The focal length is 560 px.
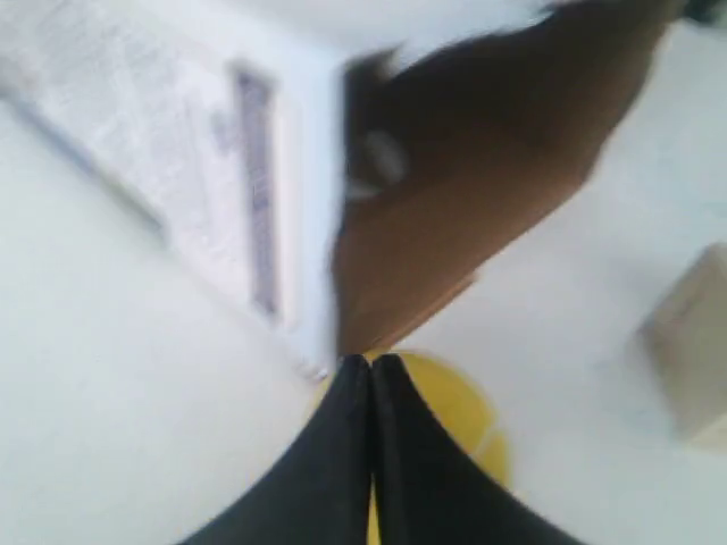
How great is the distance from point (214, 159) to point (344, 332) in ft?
0.32

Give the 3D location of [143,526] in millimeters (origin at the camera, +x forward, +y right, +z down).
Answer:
(165, -64, 81)

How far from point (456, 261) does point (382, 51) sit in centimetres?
16.5

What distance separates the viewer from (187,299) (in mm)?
226

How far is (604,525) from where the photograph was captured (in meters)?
0.19

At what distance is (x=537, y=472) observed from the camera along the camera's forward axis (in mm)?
199

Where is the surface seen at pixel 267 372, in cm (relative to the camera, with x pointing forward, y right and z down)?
(20.9, -3.5, 4.7)

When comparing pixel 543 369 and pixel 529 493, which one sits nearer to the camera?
pixel 529 493

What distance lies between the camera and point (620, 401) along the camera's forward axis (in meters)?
0.23

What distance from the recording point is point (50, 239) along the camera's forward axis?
0.23m

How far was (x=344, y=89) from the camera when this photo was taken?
4.45 inches

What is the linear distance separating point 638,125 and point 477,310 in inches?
10.52

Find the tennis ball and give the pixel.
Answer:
(454, 400)

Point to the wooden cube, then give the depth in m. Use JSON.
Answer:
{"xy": [693, 342], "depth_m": 0.221}

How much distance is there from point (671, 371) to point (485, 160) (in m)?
0.16

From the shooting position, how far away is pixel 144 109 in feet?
0.56

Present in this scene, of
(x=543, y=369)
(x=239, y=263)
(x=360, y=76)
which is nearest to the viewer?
(x=360, y=76)

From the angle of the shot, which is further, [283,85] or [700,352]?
[700,352]

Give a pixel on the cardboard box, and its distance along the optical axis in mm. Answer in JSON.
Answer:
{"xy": [454, 204], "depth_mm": 303}

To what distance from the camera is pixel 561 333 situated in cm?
25.2
